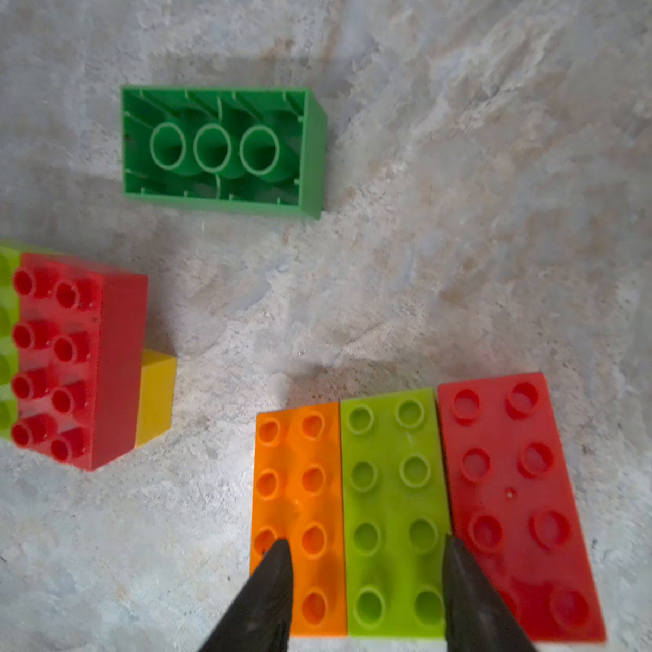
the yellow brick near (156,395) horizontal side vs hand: left
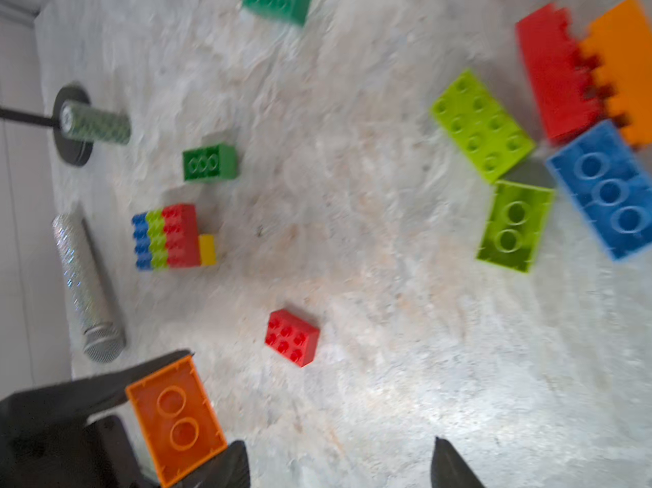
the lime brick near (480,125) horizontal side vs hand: right
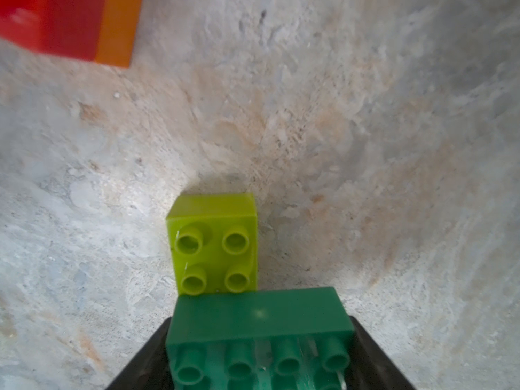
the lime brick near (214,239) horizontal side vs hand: left
